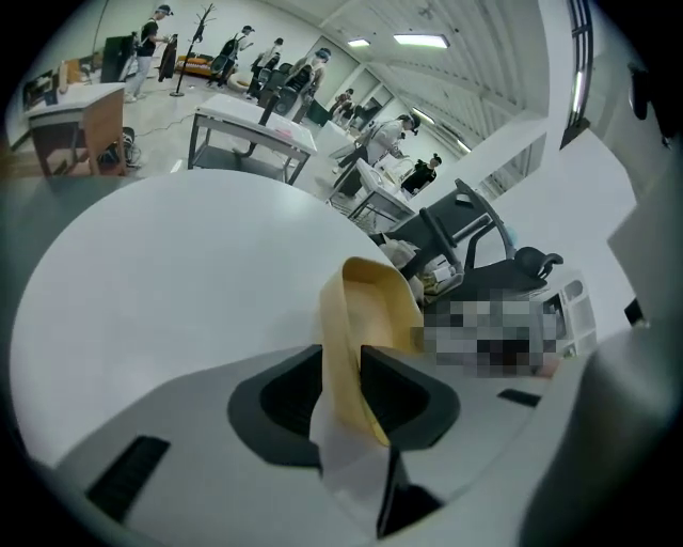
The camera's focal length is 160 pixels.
- Check if the spot at pixel (x=272, y=156) is closer to camera than the spot at pixel (x=469, y=156). (Y/N)
- N
- The spot at pixel (x=465, y=239) — depth? Use a full sentence.
- From the viewpoint of this photo, the spot at pixel (x=465, y=239) is 0.928 m away.
- What distance is there between the spot at pixel (x=366, y=330) and the spot at pixel (x=465, y=239)? Use a full sentence.
- The real-world distance between the spot at pixel (x=366, y=330) and the spot at pixel (x=465, y=239) is approximately 1.148 m.
- For this photo, is the spot at pixel (x=366, y=330) or the spot at pixel (x=334, y=167) closer to the camera? Use a full sentence.
- The spot at pixel (x=366, y=330) and the spot at pixel (x=334, y=167) differ in depth, and the closer of them is the spot at pixel (x=366, y=330).
- what is distance of the spot at pixel (x=303, y=283) to the camera
Use a full sentence.
- The distance between the lens and the spot at pixel (x=303, y=283) is 0.165 m.
- distance from camera to the spot at pixel (x=470, y=177)? Use a full sentence.
- In this image, the depth of the spot at pixel (x=470, y=177) is roughly 1.198 m.
